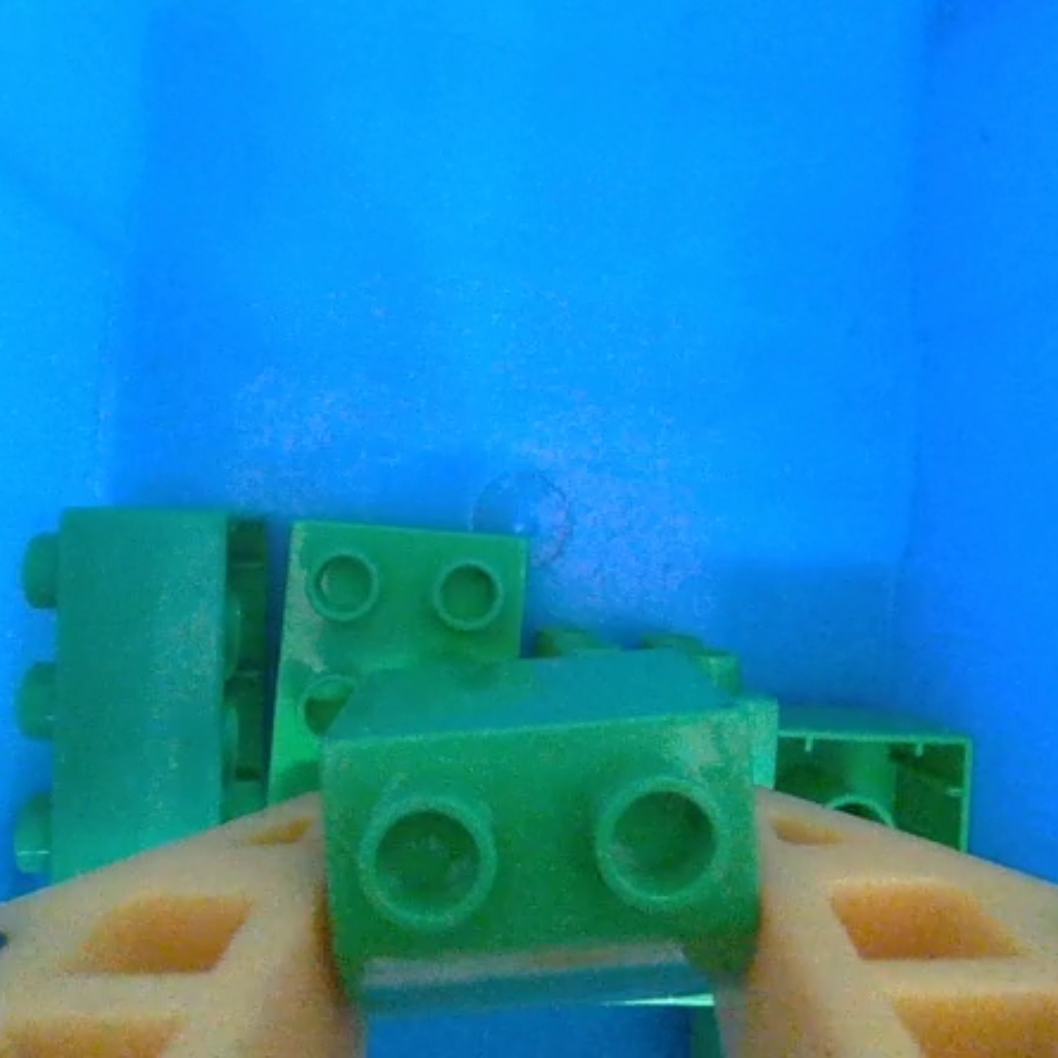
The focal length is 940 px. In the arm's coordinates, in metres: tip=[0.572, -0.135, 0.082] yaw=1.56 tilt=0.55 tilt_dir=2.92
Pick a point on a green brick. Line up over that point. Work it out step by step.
Green brick: pixel (540, 821)
Where the gripper would land: (535, 839)
Error right in the image ≈ -0.003 m
Error up in the image ≈ 0.008 m
Image right, in the arm's axes = (cos(yaw), sin(yaw)) = (cos(1.56), sin(1.56)) = (0.011, 1.000)
Image up, in the arm's axes = (-sin(yaw), cos(yaw)) = (-1.000, 0.011)
Move = error right * image right + error up * image up = -0.003 * (0.011, 1.000) + 0.008 * (-1.000, 0.011) = (-0.008, -0.003) m
New position = tip + move = (0.572, -0.135) + (-0.008, -0.003) = (0.564, -0.138) m
Distance to move = sqrt((-0.008)^2 + (-0.003)^2) = 0.009 m
Lined up to begin with (within 0.02 m)? 0.009 < 0.02, so yes
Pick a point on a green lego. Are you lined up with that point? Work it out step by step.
Green lego: pixel (148, 702)
Where the gripper would land: (535, 839)
Error right in the image ≈ -0.043 m
Error up in the image ≈ 0.012 m
Image right, in the arm's axes = (cos(yaw), sin(yaw)) = (cos(1.56), sin(1.56)) = (0.011, 1.000)
Image up, in the arm's axes = (-sin(yaw), cos(yaw)) = (-1.000, 0.011)
Move = error right * image right + error up * image up = -0.043 * (0.011, 1.000) + 0.012 * (-1.000, 0.011) = (-0.012, -0.043) m
New position = tip + move = (0.572, -0.135) + (-0.012, -0.043) = (0.560, -0.178) m
Distance to move = sqrt((-0.012)^2 + (-0.043)^2) = 0.045 m
Lined up (within 0.02 m)? 0.045 >= 0.02, so no
